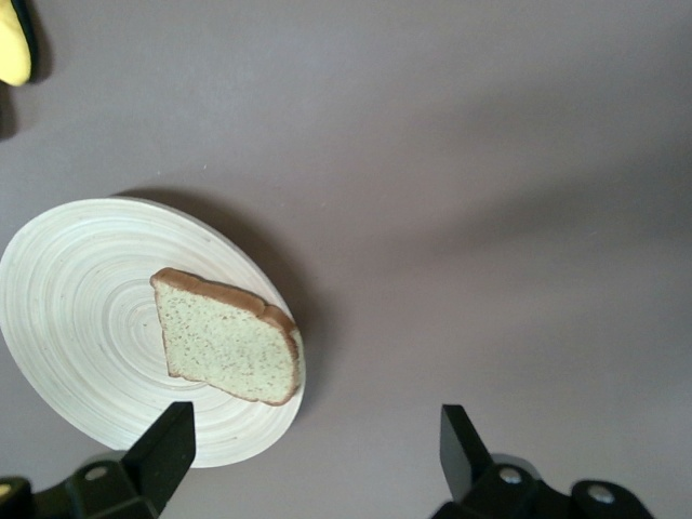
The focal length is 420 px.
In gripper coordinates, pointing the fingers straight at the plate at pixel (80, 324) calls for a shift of 25.6 cm to the left and 3.3 cm down.
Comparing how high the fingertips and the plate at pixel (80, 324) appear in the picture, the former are lower.
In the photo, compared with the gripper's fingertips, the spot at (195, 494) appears lower.
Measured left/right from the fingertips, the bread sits 9.0 cm to the left.
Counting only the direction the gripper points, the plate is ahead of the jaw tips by 25.2 cm.
